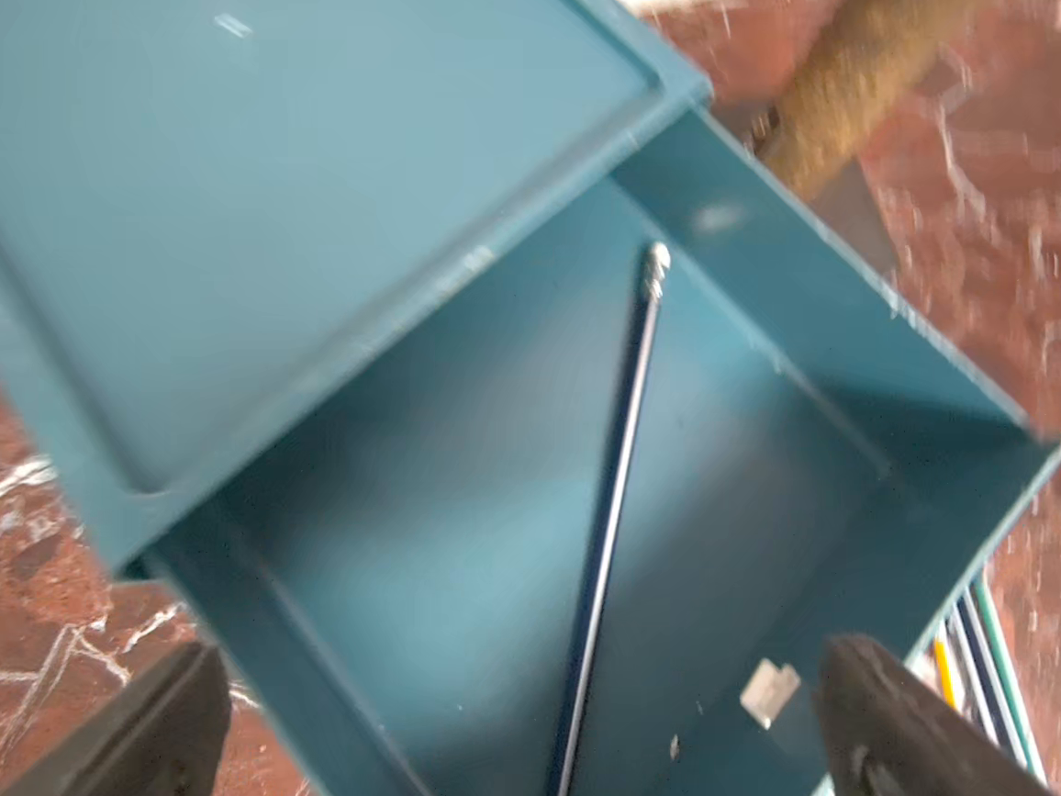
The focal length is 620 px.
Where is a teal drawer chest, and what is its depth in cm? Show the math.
Pixel: (232, 157)
Endpoints: (109, 569), (656, 33)
Apparent span = √((656 - 109)² + (569 - 33)²) = 766 px
Physical span ≈ 18.7 cm
Distance = focal length × physical span / apparent span = 620 × 18.7 / 766 = 15.1 cm
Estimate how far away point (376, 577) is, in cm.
19.6
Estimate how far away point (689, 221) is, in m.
0.225
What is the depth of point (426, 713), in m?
0.187
